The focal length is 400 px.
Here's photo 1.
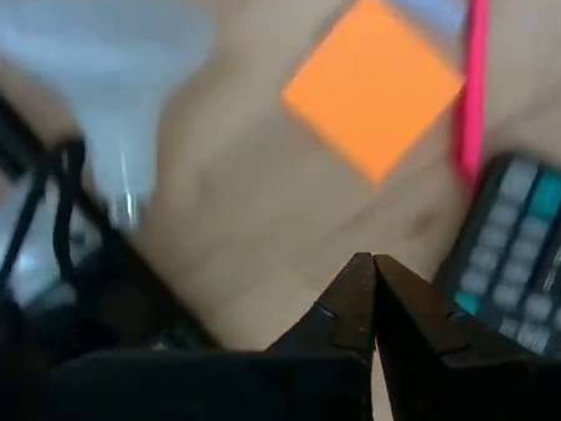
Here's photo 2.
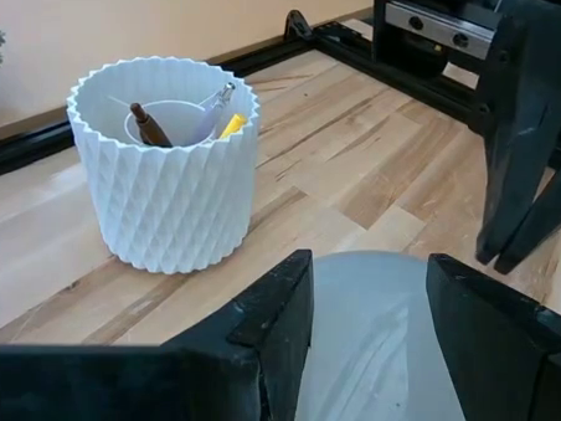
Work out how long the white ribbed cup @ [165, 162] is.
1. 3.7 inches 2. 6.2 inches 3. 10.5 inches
2. 6.2 inches
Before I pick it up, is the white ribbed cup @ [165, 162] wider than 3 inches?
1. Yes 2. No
1. Yes
